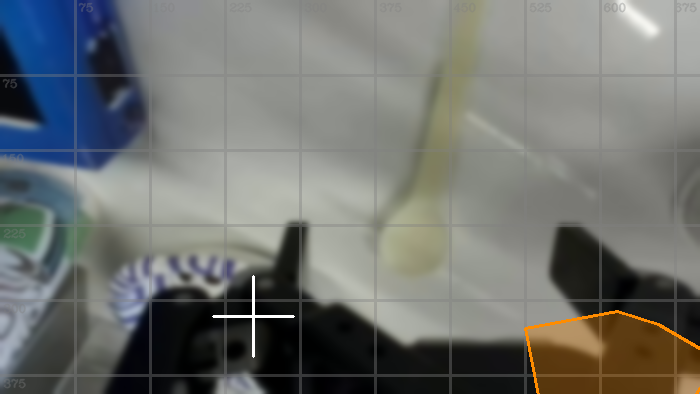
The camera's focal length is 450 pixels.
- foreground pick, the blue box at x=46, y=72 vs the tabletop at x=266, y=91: The blue box.
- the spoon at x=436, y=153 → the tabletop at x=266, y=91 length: 7.9 cm.
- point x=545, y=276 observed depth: 24.6 cm.
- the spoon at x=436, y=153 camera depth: 20.2 cm.
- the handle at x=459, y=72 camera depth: 17.3 cm.
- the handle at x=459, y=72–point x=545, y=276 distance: 13.2 cm.
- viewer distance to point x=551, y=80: 17.0 cm.
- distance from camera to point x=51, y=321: 30.4 cm.
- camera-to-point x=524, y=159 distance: 19.6 cm.
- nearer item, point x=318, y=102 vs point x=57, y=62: Point x=57, y=62.
